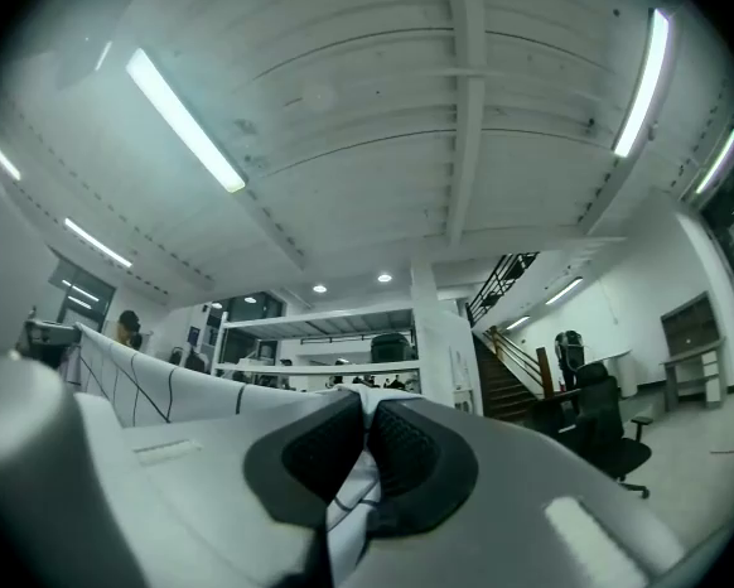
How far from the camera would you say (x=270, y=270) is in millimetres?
2491

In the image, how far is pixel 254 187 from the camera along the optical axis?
55.02 inches

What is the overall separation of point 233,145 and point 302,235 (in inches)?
43.45

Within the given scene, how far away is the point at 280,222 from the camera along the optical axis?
5.936ft

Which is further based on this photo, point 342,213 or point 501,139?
point 342,213

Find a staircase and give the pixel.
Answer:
[502, 388]

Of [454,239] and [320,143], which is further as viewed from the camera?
[454,239]

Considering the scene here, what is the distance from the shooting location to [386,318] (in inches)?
60.61

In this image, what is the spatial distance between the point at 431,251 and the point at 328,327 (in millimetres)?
1355

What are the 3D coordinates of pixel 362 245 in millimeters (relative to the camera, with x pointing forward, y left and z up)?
(2210, 52, 576)

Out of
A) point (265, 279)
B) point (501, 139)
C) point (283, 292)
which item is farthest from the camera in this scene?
point (283, 292)

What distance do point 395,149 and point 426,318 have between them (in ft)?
4.690

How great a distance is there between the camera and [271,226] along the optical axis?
1.761 meters

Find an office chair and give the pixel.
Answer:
(605, 438)

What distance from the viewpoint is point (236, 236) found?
191.2cm

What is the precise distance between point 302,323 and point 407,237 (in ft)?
4.798

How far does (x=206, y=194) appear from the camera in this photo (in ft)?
4.447

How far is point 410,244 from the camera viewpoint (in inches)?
83.38

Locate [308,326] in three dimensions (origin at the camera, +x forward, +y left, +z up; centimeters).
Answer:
(167.2, 53.3, -29.2)
